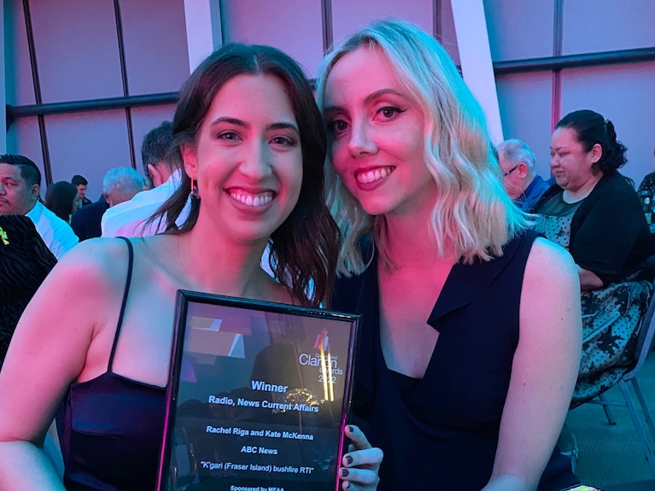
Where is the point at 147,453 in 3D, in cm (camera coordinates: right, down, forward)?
(-41, 47, 118)

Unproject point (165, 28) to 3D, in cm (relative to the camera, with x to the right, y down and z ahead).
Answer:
(-361, -482, 1172)

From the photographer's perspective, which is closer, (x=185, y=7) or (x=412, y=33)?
(x=412, y=33)

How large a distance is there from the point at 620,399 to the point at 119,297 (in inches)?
177

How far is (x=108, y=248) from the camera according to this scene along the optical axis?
1.32m

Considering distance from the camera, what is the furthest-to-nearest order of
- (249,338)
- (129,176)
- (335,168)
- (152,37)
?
(152,37)
(129,176)
(335,168)
(249,338)

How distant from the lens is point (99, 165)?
12.4m

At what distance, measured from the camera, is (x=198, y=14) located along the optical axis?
34.2ft

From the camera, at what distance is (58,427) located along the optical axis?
70.0 inches

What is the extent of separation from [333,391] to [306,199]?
2.41 feet

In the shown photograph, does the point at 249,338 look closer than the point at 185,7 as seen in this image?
Yes

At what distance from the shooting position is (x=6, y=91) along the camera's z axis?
12.4m

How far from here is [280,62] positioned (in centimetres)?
139

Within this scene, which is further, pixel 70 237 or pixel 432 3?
pixel 432 3

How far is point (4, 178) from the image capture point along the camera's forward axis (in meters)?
4.84

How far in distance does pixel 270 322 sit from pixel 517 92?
10424 millimetres

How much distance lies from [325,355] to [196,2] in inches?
431

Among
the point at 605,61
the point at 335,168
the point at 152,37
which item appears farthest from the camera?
the point at 152,37

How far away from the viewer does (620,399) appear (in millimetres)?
4456

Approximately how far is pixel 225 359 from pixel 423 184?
907mm

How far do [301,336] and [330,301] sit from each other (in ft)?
2.22

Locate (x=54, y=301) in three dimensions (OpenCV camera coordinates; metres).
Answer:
(-0.62, 0.13, 1.20)

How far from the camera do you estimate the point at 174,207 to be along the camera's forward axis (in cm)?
160
